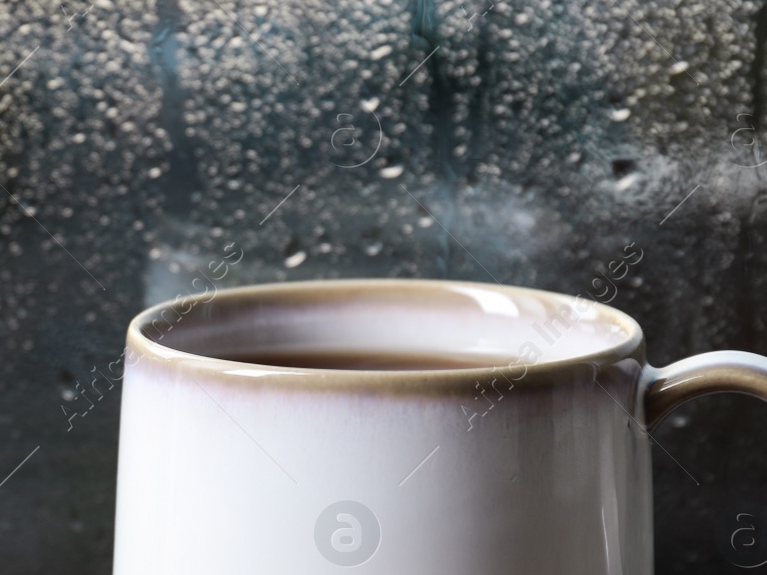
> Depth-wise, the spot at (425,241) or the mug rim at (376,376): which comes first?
The mug rim at (376,376)
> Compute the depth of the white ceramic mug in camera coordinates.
325 millimetres
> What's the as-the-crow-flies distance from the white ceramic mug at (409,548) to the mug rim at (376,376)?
28 millimetres
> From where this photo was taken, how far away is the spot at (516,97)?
416 millimetres
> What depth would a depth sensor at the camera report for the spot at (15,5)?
418 millimetres
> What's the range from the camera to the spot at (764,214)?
415 millimetres
